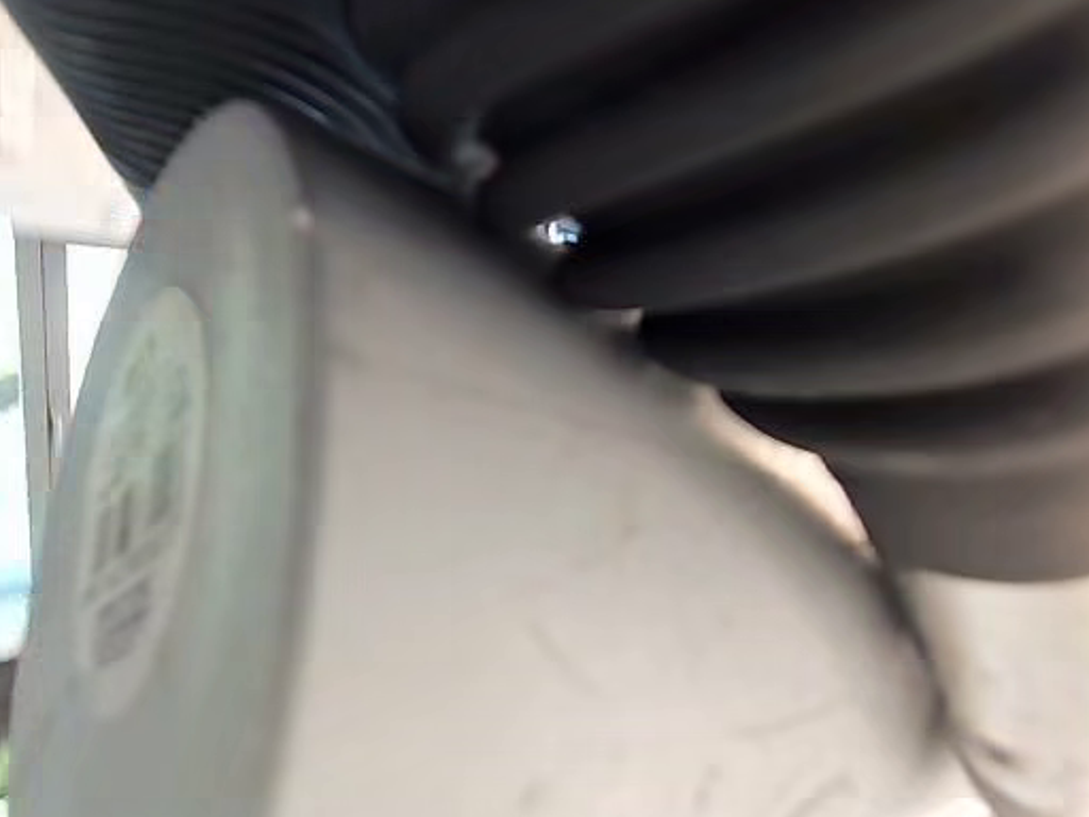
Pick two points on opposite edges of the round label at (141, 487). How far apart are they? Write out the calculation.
Actual span: about 4.4 cm
Opposite edges: (113, 713), (166, 288)
Span in pixels = sqrt((166 - 113)^2 + (713 - 288)^2) = 428 px
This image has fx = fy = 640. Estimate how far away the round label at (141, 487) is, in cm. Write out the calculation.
Distance = focal length * actual span / span in pixels = 640 * 4.4 / 428 = 6.6 cm
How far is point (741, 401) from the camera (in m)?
0.070
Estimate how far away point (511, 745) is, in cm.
5.3
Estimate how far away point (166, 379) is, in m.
0.068
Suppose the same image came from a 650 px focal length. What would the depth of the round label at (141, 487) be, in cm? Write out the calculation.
Distance = focal length * actual span / span in pixels = 650 * 4.4 / 428 = 6.7 cm
